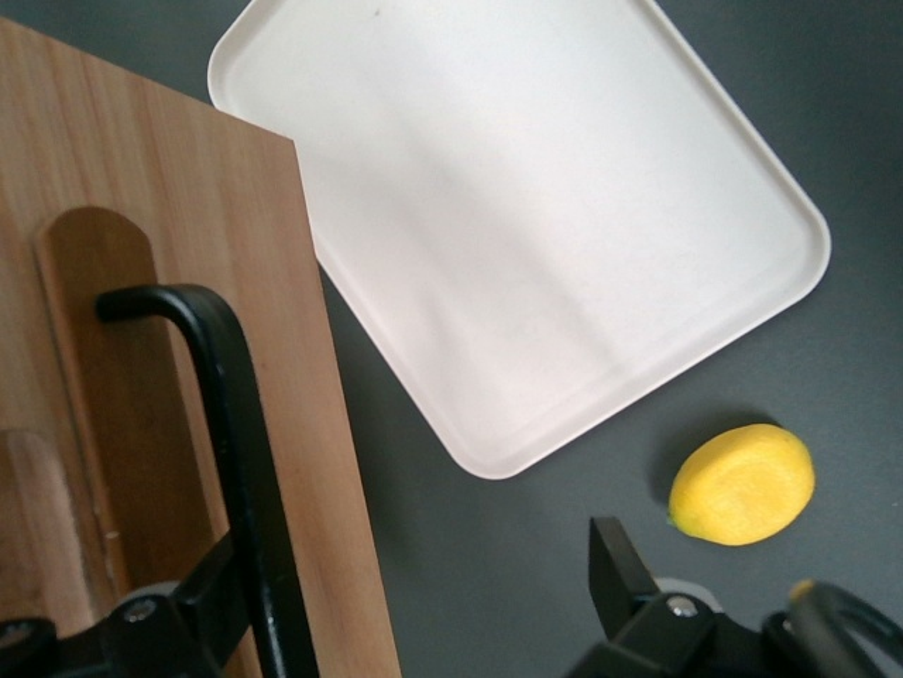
The lateral offset of the dark bar handle at pixel x=240, y=423 from the gripper fingertips is 3.8 cm left.
The lateral offset of the lemon at pixel x=742, y=485 from the gripper fingertips is 16.8 cm right.
The fingertips would draw level with the lemon at pixel x=742, y=485 after a forward move of 14.4 cm.
In this camera frame, the fingers aim at the dark bar handle at pixel x=240, y=423 once they move up.
The distance between the camera and the dark bar handle at pixel x=240, y=423 comes out to 12.0 cm.
